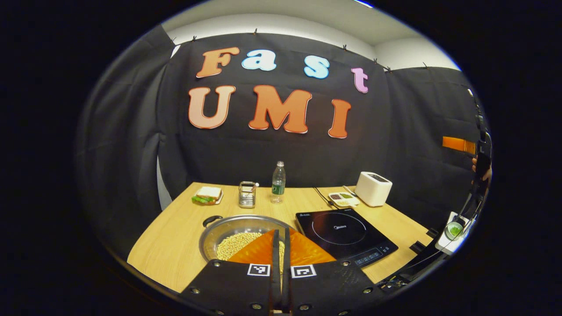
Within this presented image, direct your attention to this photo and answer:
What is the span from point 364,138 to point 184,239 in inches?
49.48

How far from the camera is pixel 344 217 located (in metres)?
0.485

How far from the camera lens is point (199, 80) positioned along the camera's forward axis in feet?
2.144

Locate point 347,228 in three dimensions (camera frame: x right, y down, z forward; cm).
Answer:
(23.7, 27.7, 40.6)

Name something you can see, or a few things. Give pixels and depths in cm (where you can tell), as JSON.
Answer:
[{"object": "black induction cooktop", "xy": [342, 230], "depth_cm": 40.1}, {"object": "wire holder", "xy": [246, 194]}, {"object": "wooden table", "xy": [175, 237], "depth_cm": 30.1}, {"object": "steel pot", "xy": [228, 233], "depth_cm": 36.7}, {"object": "white toaster", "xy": [373, 188], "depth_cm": 61.4}, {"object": "sandwich plate", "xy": [206, 194], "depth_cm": 56.5}]

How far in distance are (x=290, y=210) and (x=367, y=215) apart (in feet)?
1.299

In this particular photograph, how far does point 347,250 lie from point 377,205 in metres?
0.467

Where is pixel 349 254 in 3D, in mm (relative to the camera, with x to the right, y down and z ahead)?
(196, 304, 279)

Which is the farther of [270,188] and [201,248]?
[270,188]

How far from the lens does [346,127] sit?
2.952 feet

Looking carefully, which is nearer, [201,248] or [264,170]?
[201,248]

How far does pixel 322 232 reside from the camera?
0.396 m

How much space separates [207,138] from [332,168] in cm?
90.1

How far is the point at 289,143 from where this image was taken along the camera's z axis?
88.3 cm

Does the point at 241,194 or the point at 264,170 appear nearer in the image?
the point at 241,194

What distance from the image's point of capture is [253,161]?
2.925ft

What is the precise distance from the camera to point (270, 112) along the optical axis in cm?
79.5

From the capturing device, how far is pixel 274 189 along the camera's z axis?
65.9 centimetres
